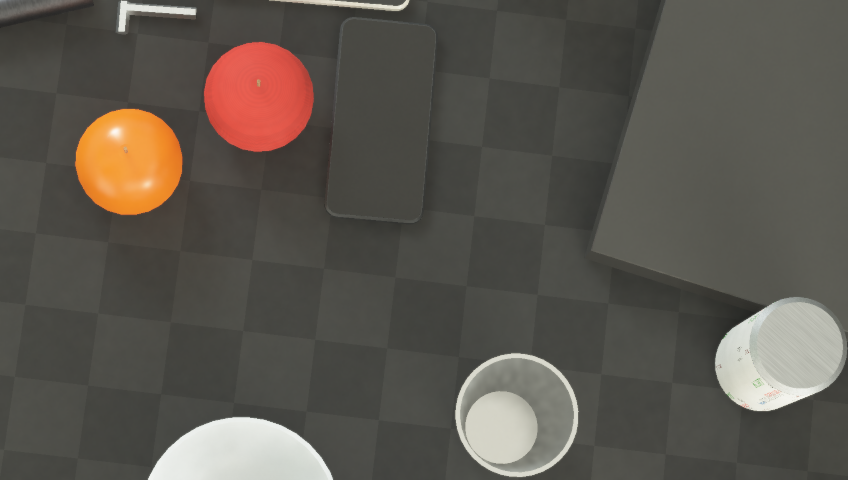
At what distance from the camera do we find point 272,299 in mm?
1545

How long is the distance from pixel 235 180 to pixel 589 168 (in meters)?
0.257

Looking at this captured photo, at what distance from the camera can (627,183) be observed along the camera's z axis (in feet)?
5.057

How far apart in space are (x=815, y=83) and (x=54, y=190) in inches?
21.71

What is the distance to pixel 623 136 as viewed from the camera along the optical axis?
1.559 meters

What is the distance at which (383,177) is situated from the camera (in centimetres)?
155.7

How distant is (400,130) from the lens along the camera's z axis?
5.131 feet

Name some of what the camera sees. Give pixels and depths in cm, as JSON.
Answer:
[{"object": "can", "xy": [781, 354], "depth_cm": 144.0}, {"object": "phone", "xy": [381, 121], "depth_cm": 156.4}]

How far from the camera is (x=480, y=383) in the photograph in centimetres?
148.7

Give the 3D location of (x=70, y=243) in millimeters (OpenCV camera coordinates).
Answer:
(-251, 2, 1542)

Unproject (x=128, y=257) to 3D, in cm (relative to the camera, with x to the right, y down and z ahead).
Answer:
(-21.0, 1.2, 154.3)

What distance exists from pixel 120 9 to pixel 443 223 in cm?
28.0

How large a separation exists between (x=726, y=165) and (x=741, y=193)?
0.075ft

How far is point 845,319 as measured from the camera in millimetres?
1536

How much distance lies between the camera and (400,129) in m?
1.564
